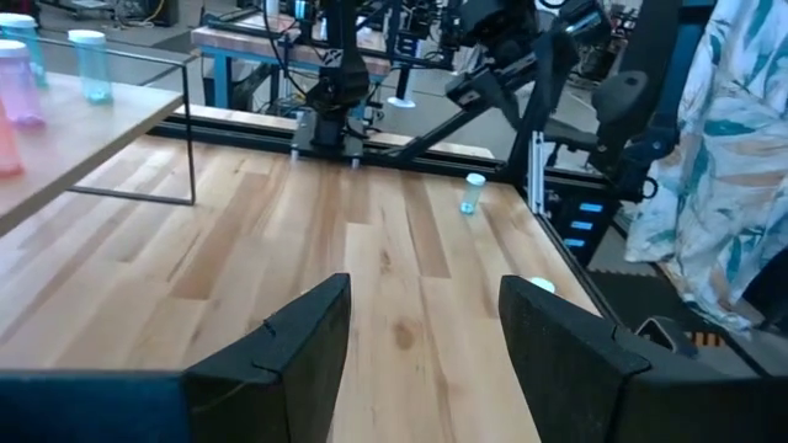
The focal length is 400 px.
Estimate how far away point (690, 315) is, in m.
1.950
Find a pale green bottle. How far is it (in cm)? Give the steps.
Location: (474, 195)
Edge pixels: (463, 212), (478, 174)
Span in the image = sqrt((478 - 463)^2 + (212 - 174)^2) = 41 px
True span: about 6.6 cm
Distance from the camera = focal length * true span / span in the image = 400 * 6.6 / 41 = 64.4 cm
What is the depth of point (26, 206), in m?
0.248
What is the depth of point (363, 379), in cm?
35.5
